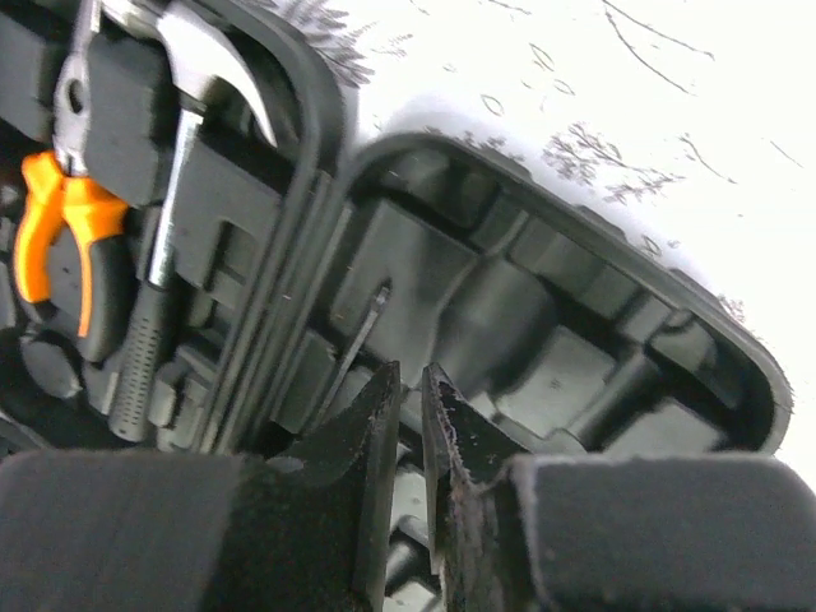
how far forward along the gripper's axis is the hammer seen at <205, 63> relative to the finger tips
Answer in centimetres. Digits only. 7.4
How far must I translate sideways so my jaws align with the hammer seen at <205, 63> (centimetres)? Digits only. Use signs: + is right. -6.3
